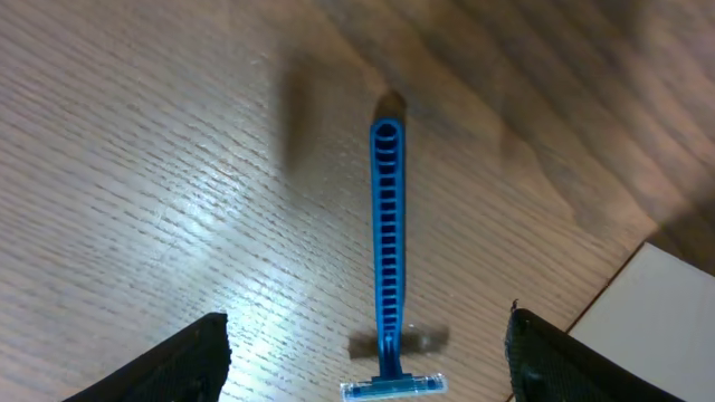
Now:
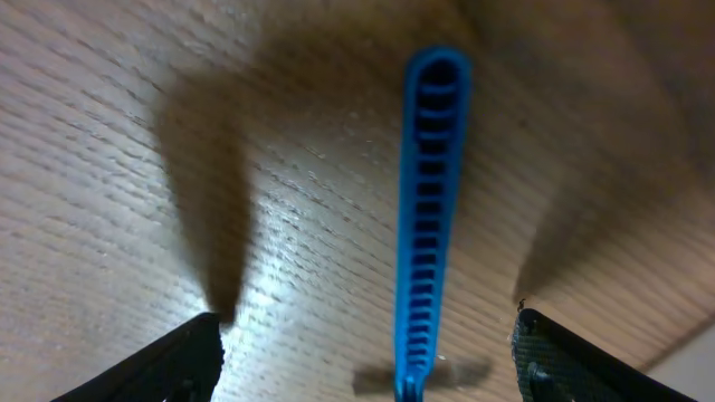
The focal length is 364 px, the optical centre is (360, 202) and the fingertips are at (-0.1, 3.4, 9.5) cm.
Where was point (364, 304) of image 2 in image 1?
[354, 281]
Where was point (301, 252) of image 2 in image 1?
[311, 241]
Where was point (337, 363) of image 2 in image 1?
[337, 330]
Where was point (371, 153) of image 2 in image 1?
[354, 176]
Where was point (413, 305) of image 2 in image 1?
[384, 283]
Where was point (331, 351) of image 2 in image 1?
[332, 320]
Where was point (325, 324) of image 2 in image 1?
[328, 296]
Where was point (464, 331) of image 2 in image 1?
[424, 302]
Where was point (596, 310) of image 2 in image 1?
[514, 286]
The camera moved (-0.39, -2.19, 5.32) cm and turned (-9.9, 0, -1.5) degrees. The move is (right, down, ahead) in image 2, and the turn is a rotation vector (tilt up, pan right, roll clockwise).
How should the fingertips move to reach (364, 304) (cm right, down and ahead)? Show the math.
In image 1: (354, 281)
Lens distortion: small
Without the rotation = (354, 281) rotated by (9.9, 0, 1.5) degrees = (353, 217)
Parallax in y = 217 - 304 = -87 px
Pixels from centre = 217 - 202 = 15 px
Depth = (focal length * move down - pixels from centre * move ahead) / parallax = (364 * (-2.19) - 15 * 5.32) / (-87) = (-797.16 - 79.8) / (-87) = -876.96 / (-87) = 10.1 cm
Right of the camera = (x - centre x) * depth / focal length = (364 - 360) * 10.1 / 364 = 0.1 cm
Down from the camera = (y - centre y) * depth / focal length = (304 - 202) * 10.1 / 364 = 2.8 cm
Offset = (right, down, depth) - fingertips = (0.1, 2.8, 10.1) - (-0.1, 3.4, 9.5) = (0.2, -0.6, 0.6) cm
Would closing now pinch that exact spot? maybe
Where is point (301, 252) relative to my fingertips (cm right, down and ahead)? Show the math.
In image 1: (311, 241)
Lens distortion: small
Without the rotation = (311, 241) rotated by (9.9, 0, 1.5) degrees = (311, 177)
Parallax in y = 177 - 252 = -75 px
Pixels from centre = 177 - 202 = -25 px
Depth = (focal length * move down - pixels from centre * move ahead) / parallax = (364 * (-2.19) - (-25) * 5.32) / (-75) = (-797.16 - (-133)) / (-75) = -664.16 / (-75) = 8.9 cm
Right of the camera = (x - centre x) * depth / focal length = (301 - 360) * 8.9 / 364 = -1.4 cm
Down from the camera = (y - centre y) * depth / focal length = (252 - 202) * 8.9 / 364 = 1.2 cm
Offset = (right, down, depth) - fingertips = (-1.4, 1.2, 8.9) - (-0.1, 3.4, 9.5) = (-1.3, -2.2, -0.6) cm
Would closing now pinch that exact spot? no
